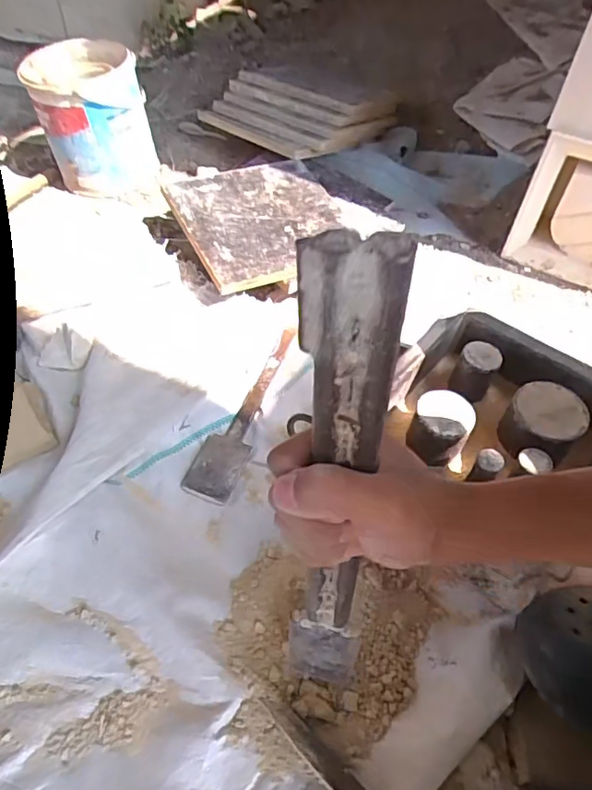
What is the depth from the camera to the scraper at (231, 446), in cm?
66.8
